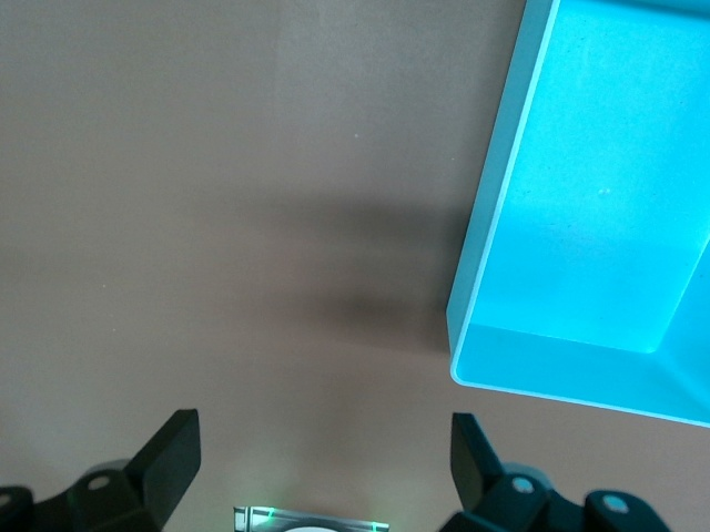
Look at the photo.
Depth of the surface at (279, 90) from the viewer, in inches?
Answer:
14.6 inches
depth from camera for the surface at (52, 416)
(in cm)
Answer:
50.7 centimeters
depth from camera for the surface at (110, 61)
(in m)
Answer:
0.370 meters
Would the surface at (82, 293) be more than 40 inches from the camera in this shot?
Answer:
no
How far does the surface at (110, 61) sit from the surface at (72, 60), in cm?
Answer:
3.4 centimeters
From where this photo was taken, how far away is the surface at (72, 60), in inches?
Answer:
14.6 inches
